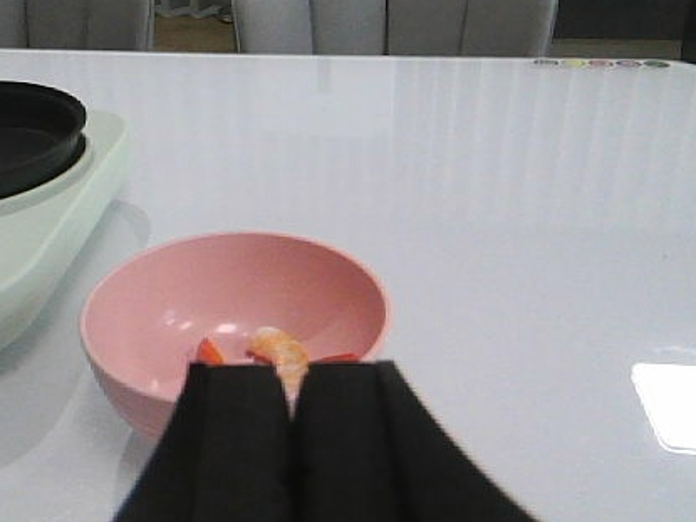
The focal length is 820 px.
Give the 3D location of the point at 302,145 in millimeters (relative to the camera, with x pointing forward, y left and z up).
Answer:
(663, 36, 94)

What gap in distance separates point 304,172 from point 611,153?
0.241m

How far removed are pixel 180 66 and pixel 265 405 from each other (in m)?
0.782

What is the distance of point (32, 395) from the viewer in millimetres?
383

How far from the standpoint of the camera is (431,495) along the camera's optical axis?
0.085 m

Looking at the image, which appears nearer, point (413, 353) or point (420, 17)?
point (413, 353)

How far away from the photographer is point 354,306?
0.376 metres

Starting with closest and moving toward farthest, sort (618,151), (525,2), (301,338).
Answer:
(301,338), (618,151), (525,2)

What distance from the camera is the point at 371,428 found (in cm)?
10.2

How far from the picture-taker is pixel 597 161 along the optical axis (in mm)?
647

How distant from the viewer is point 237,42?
1.177m

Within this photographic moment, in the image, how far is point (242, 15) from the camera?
116.1cm

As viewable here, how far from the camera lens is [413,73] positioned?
830mm

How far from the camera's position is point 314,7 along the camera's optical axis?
1234mm

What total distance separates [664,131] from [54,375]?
0.530m

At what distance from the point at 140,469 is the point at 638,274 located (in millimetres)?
307

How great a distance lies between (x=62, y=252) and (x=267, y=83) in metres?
0.431

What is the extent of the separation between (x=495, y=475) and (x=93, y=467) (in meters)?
0.167

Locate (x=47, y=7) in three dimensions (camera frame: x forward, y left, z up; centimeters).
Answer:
(126.4, 47.8, 40.3)

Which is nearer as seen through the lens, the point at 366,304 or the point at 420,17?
the point at 366,304

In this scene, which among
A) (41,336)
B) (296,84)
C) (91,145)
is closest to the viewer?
(41,336)

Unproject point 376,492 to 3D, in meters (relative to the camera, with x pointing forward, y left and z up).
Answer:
(0.091, -0.003, -0.025)

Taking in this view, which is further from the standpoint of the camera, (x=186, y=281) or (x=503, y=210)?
(x=503, y=210)
